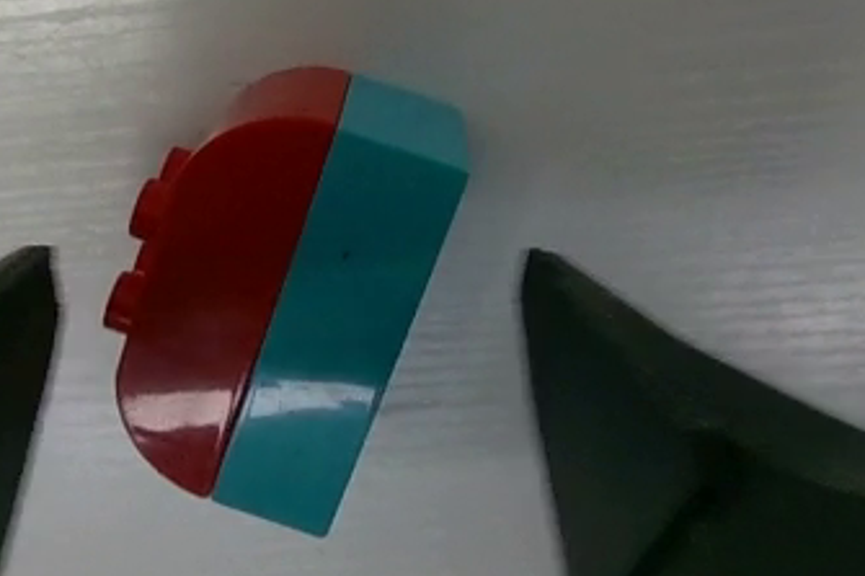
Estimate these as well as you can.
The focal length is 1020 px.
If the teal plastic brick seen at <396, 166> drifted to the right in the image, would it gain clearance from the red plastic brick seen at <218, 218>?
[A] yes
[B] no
A
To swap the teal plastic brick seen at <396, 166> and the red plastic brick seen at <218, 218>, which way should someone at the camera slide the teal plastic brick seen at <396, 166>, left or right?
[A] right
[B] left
B
